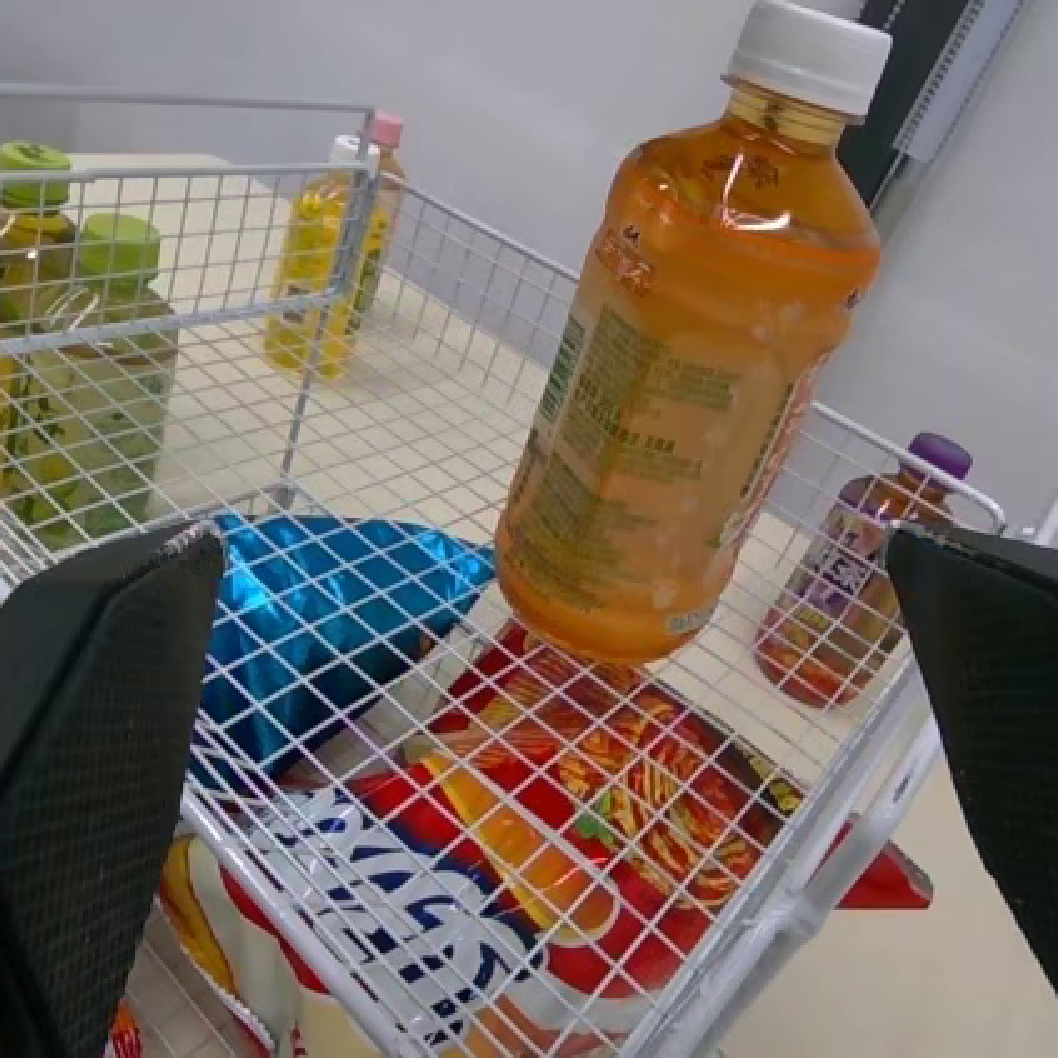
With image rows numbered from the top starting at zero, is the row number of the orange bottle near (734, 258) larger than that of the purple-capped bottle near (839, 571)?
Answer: no
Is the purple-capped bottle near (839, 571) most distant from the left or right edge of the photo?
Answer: left
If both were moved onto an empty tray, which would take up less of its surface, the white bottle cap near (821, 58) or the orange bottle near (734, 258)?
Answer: the white bottle cap
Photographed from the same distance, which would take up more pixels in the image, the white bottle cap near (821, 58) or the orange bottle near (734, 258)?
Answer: the orange bottle
